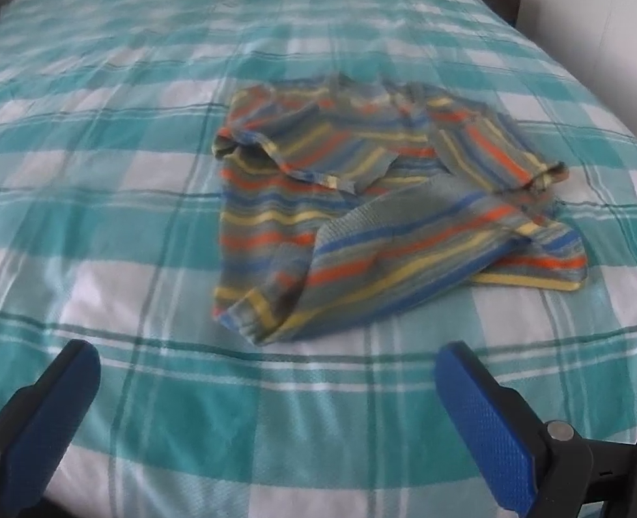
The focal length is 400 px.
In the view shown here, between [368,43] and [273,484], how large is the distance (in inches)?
26.75

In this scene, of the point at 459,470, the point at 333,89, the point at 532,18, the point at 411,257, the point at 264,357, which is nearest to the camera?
the point at 459,470

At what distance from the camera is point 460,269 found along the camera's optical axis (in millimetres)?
322

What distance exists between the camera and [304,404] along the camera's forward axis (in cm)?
26.2

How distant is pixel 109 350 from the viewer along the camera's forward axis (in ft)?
0.89

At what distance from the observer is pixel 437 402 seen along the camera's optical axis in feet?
0.87

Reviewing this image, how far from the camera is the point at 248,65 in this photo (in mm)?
567

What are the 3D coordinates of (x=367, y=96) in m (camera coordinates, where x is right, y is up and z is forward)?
(0.071, 0.219, 0.516)

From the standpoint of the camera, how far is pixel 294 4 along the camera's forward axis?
34.14 inches

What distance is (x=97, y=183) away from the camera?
39.2 cm

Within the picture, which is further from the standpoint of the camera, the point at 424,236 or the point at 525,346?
the point at 424,236

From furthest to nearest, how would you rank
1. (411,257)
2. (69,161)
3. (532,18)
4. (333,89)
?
(532,18), (333,89), (69,161), (411,257)

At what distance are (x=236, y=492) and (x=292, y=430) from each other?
0.06 meters

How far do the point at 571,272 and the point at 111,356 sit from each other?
0.40m

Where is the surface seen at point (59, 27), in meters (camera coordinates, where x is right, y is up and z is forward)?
(-0.719, 0.657, 0.824)

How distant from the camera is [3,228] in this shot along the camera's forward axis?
338 mm

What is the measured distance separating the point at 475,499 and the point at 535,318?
16.0cm

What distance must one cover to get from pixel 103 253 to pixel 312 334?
0.670 ft

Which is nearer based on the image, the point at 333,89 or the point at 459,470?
the point at 459,470

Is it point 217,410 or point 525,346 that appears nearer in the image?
point 217,410

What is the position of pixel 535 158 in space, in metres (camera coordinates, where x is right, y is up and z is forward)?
(0.263, 0.112, 0.420)

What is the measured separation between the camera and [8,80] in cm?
57.7

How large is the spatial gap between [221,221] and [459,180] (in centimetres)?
24.1
